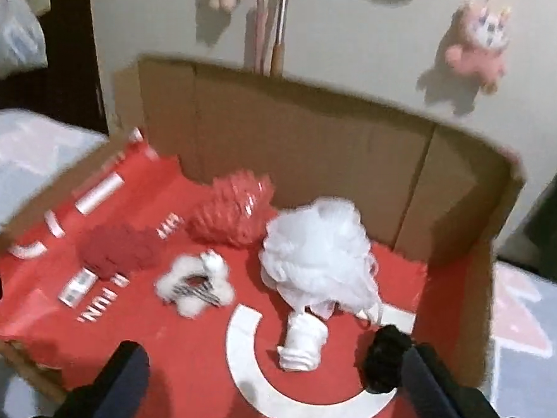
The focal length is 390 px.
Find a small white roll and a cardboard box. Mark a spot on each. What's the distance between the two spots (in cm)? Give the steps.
Small white roll: pixel (303, 344), depth: about 26.3 cm
Cardboard box: pixel (454, 170), depth: about 28.2 cm
Difference in the image plane: about 17.7 cm
Depth difference = 28.2 - 26.3 = 1.9 cm
Total distance = sqrt(difference in the image plane^2 + depth difference^2) = sqrt(17.7^2 + 1.9^2) = 17.8 cm
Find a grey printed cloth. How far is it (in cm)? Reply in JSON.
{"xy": [556, 347], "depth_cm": 29.1}
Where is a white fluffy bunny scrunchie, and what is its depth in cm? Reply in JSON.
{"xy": [195, 284], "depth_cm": 31.1}
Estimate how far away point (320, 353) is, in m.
0.283
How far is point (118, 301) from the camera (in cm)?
30.0
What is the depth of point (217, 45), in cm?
122.2
